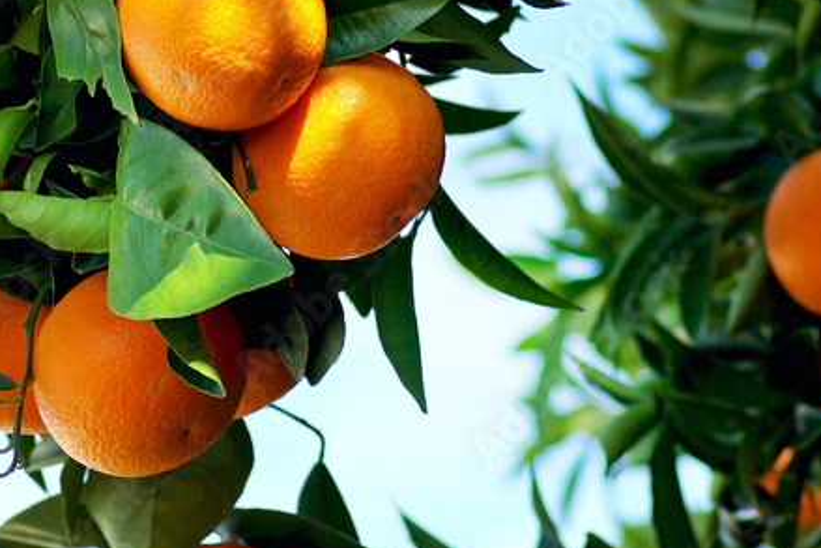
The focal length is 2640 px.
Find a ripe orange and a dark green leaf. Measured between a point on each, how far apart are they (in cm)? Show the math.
Ripe orange: pixel (129, 386), depth ~ 90.6 cm
Dark green leaf: pixel (180, 230), depth ~ 83.4 cm
Offset across the image ~ 6.3 cm
Depth offset = 90.6 - 83.4 = 7.2 cm
Distance = sqrt(offset across the image**2 + depth offset**2) = sqrt(6.3**2 + 7.2**2) = 9.6 cm
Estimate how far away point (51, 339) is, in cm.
92.8
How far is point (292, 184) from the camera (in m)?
0.913
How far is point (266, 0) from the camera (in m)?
0.875
